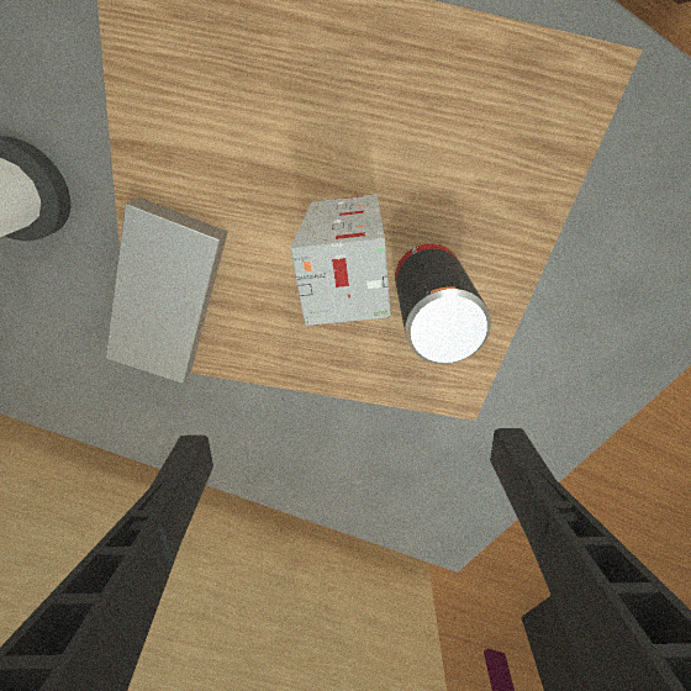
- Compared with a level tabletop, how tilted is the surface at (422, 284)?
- 90 degrees
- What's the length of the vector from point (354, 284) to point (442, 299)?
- 7 cm
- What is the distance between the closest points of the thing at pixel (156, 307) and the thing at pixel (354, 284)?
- 9 cm
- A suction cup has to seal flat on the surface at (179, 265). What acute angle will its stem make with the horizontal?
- 90 degrees
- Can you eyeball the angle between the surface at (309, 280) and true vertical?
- 90 degrees
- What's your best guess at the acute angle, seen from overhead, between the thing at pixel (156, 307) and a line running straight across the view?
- 68 degrees
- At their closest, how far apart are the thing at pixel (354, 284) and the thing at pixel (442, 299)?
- 2 cm
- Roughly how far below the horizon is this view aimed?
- 59 degrees
